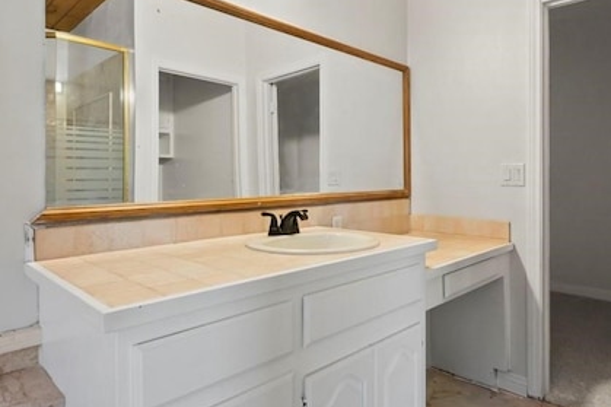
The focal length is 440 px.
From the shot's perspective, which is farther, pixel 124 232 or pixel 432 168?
pixel 432 168

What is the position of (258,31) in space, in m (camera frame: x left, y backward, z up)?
(0.19, -1.74, 0.70)

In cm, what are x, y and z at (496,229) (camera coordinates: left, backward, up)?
(-95, -215, -13)

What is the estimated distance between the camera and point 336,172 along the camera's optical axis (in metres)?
2.11

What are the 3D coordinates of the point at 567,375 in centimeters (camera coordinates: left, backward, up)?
(-136, -227, -88)

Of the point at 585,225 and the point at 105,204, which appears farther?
the point at 585,225

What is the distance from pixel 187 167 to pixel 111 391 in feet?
2.82

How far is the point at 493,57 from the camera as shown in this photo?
2102 mm

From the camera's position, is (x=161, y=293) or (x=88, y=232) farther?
(x=88, y=232)

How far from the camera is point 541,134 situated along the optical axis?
1971 mm

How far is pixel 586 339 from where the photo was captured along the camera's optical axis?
2764 mm

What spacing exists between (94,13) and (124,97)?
0.84 feet

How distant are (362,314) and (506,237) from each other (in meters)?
1.19

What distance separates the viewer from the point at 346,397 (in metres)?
1.26

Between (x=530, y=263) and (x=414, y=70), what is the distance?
1.19 m

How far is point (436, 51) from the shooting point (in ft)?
7.65

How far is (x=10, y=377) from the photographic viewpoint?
120 cm

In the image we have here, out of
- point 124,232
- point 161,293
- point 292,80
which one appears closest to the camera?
point 161,293

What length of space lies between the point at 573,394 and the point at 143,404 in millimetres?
2072

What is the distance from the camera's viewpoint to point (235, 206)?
1.71m

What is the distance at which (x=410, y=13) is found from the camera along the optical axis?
2.43 meters

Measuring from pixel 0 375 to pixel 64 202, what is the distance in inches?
18.2

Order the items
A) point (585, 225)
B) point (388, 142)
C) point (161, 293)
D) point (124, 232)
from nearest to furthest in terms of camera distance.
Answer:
point (161, 293)
point (124, 232)
point (388, 142)
point (585, 225)
